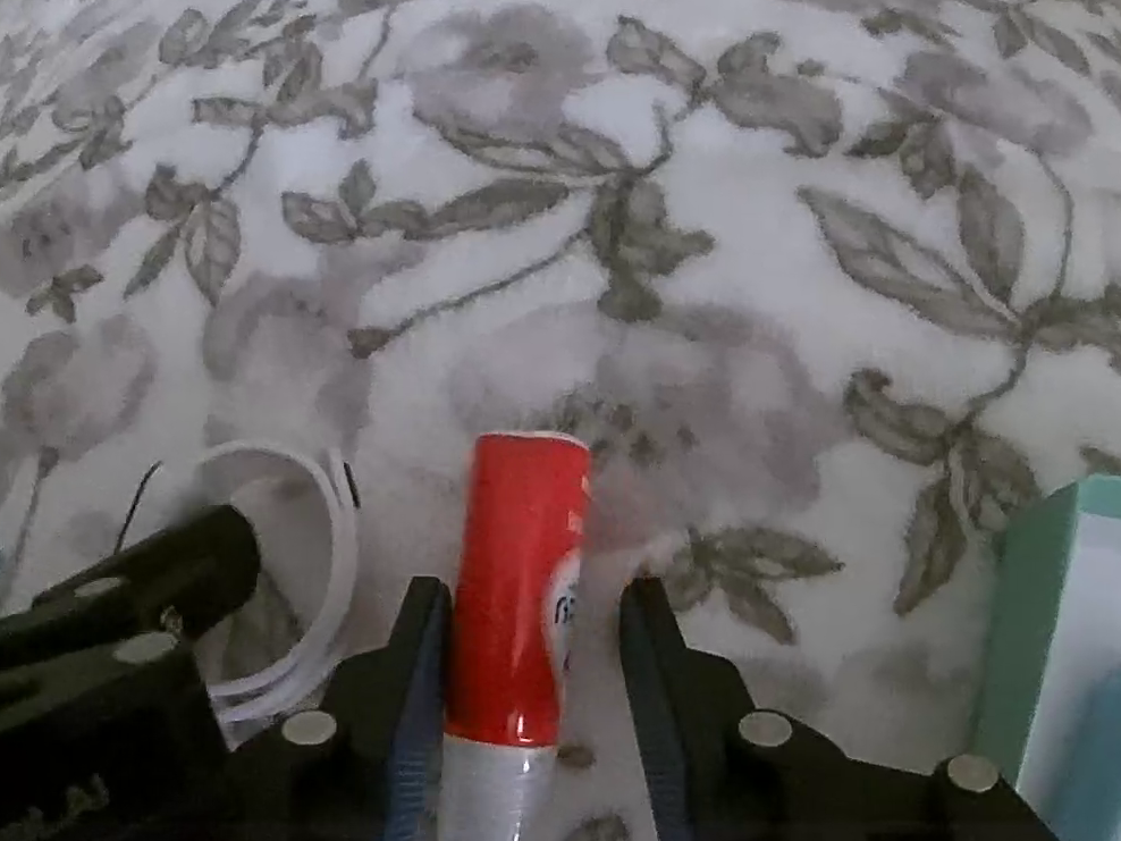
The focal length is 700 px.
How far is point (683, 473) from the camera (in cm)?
13.3
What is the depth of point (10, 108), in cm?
26.1
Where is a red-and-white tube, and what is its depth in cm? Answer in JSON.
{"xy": [525, 509], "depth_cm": 10.7}
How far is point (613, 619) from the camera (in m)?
0.124
